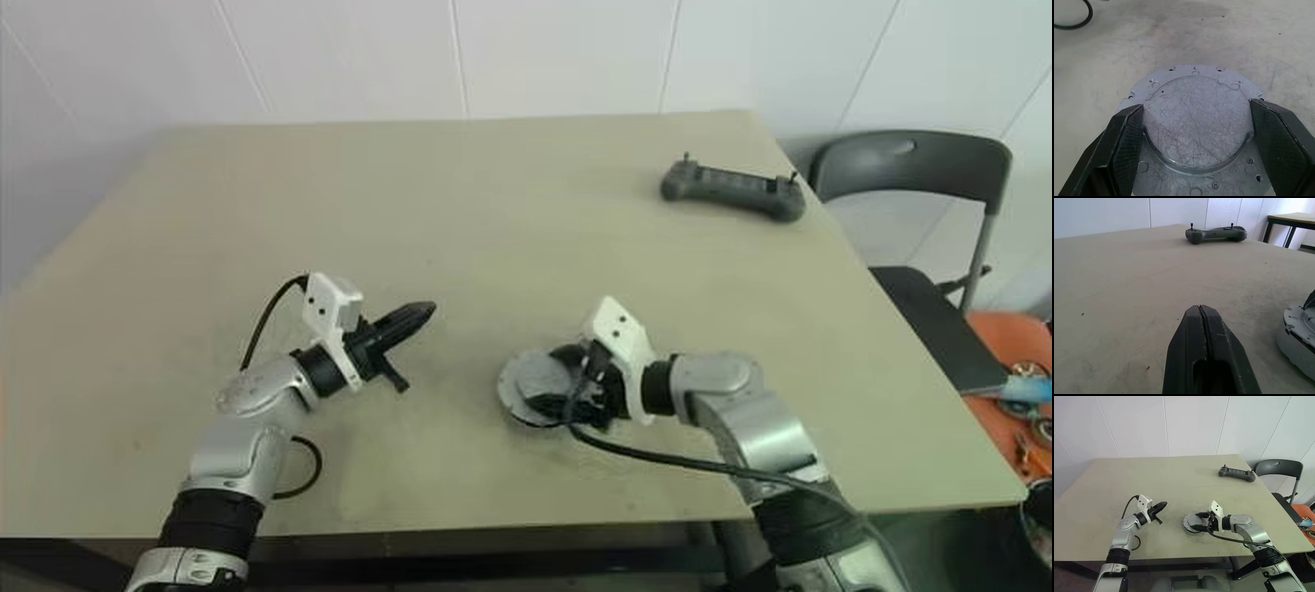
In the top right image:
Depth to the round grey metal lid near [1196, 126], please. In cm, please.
about 9.7 cm
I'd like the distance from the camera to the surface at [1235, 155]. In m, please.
about 0.088 m
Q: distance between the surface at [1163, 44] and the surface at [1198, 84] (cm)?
about 11.8 cm
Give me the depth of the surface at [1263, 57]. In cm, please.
about 18.1 cm
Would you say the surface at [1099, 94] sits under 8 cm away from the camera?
no
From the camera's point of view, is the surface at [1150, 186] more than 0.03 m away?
yes
